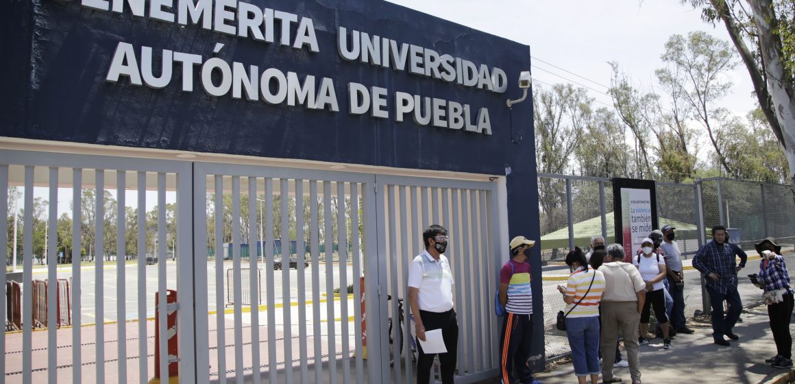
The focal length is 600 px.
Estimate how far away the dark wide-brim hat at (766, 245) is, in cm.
764.8
